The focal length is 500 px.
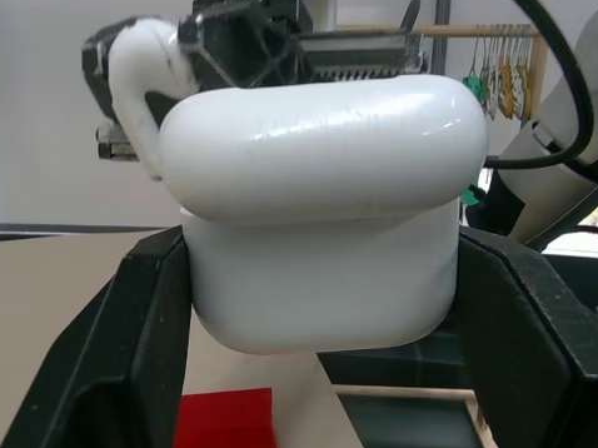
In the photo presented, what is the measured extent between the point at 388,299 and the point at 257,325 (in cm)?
2.4

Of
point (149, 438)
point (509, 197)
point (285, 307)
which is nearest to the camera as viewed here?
point (149, 438)

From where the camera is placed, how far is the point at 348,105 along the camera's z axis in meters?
0.073

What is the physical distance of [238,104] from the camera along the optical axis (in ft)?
0.244

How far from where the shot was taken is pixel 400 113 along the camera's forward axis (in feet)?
0.237

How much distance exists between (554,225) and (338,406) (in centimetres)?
19.8

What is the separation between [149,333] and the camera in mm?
64

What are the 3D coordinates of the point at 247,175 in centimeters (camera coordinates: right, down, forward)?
(-0.8, -0.7, 7.2)

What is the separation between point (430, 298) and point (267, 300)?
29 mm

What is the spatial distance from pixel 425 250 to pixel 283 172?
3.1 centimetres

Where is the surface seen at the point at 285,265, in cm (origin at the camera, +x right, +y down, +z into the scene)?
(-0.2, 0.7, 8.8)

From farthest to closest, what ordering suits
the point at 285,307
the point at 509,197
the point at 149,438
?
the point at 509,197, the point at 285,307, the point at 149,438

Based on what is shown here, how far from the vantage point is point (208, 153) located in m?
0.071

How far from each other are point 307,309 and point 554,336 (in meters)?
0.040

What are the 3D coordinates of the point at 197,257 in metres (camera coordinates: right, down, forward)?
(-0.018, 0.006, 0.089)

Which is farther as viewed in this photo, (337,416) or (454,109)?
(337,416)

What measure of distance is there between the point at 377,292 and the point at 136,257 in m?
0.042

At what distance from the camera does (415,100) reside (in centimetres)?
7.3

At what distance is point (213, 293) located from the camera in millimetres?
90

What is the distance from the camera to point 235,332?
9.2 cm

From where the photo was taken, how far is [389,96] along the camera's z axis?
0.074 metres

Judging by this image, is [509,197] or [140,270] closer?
[140,270]

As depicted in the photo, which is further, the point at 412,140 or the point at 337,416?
the point at 337,416
